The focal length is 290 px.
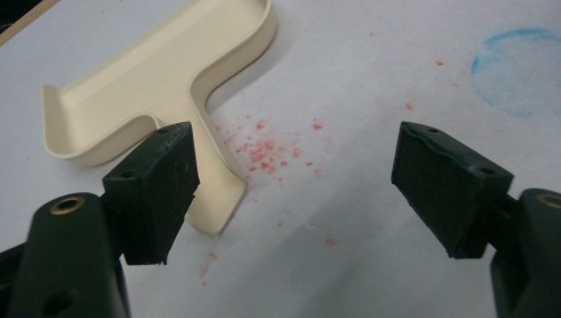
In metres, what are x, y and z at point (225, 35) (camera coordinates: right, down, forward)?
(-0.039, -0.088, 0.203)

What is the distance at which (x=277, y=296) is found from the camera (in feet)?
0.403

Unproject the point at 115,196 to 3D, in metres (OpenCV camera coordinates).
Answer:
(-0.042, 0.010, 0.073)

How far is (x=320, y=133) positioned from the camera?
14.8 centimetres

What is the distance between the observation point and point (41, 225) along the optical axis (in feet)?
0.211

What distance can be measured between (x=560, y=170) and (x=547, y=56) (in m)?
0.055

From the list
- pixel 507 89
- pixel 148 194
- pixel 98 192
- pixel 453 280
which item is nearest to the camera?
pixel 148 194

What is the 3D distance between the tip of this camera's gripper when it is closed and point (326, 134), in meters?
0.044

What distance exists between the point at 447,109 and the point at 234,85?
0.119 m

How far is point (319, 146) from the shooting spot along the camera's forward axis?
145 mm

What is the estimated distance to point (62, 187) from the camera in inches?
7.52

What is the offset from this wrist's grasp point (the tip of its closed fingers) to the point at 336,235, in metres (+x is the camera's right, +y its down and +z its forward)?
(0.020, 0.038, 0.018)

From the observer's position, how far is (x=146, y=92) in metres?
0.204

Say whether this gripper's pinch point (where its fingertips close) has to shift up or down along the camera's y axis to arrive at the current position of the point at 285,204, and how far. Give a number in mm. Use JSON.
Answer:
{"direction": "down", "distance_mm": 26}

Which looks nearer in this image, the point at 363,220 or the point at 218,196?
the point at 363,220

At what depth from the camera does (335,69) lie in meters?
0.162

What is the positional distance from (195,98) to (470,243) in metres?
0.144

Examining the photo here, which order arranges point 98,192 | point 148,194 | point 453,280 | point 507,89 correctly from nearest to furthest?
point 148,194 → point 453,280 → point 507,89 → point 98,192

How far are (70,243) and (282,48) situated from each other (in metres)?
0.156

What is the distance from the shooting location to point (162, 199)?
0.267 ft

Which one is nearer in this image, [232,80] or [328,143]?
[328,143]

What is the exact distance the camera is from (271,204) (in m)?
0.141

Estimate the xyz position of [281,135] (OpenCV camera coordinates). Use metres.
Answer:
(0.000, -0.013, 0.155)

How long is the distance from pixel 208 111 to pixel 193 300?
10.5 cm

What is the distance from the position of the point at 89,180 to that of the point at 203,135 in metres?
0.085

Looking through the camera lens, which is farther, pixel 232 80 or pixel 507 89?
pixel 232 80

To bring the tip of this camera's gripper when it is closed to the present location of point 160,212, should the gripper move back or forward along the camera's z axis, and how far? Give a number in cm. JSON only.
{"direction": "back", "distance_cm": 2.7}
